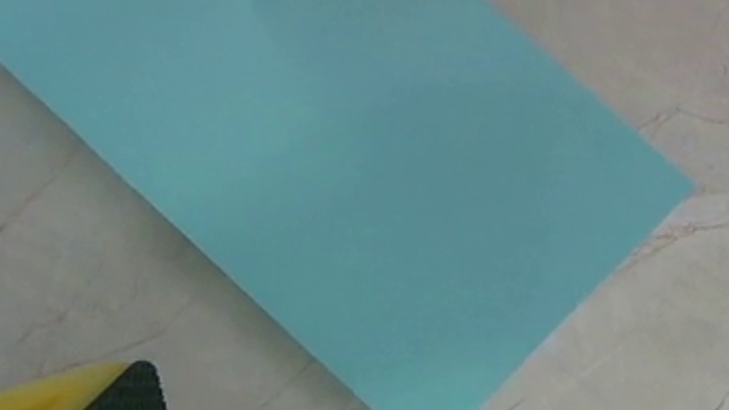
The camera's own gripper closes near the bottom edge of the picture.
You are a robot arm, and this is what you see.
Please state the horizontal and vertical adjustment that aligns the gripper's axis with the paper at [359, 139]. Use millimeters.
20 millimetres left / 22 millimetres down

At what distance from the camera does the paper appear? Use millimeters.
191 millimetres

